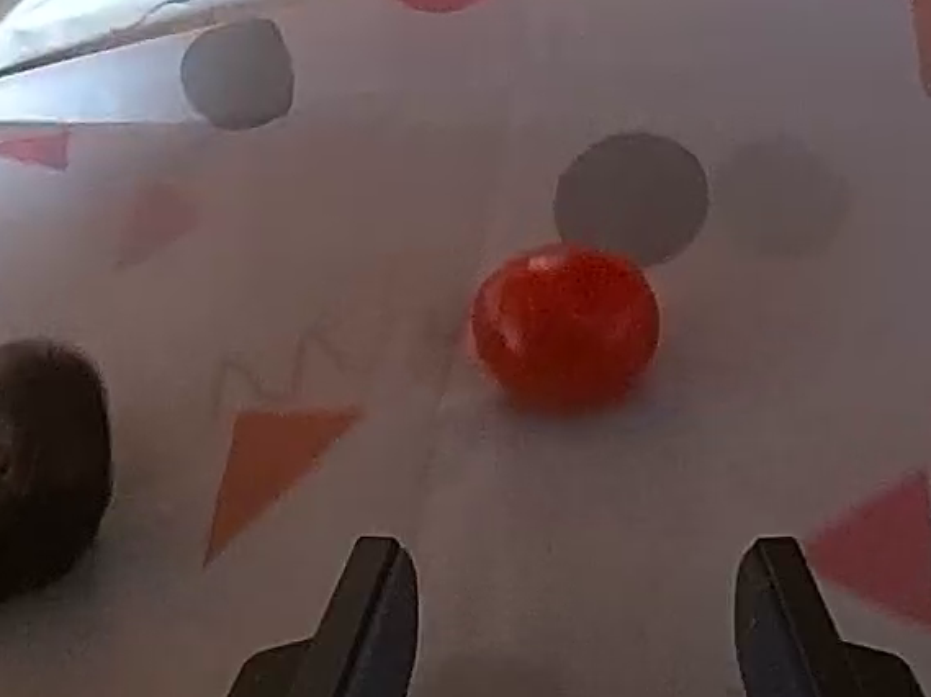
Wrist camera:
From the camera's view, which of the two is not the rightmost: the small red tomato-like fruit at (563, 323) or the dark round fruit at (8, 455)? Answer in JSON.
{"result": "the dark round fruit"}
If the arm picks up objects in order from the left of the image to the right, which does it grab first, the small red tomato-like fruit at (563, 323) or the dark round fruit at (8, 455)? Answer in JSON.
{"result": "the dark round fruit"}
